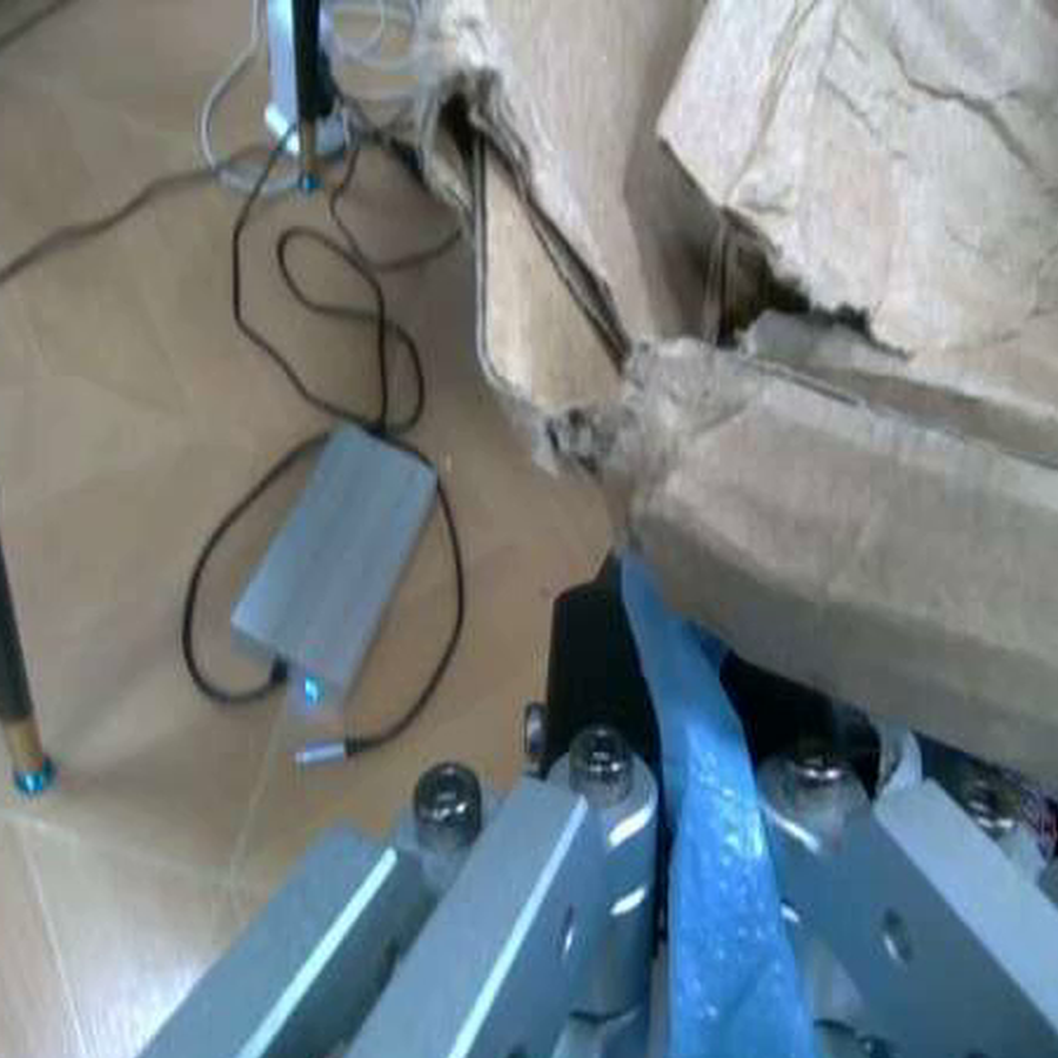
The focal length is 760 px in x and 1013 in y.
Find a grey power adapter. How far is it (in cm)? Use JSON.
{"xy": [332, 567], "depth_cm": 87.5}
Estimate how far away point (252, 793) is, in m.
0.787
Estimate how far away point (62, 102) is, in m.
1.091
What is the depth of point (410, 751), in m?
0.850
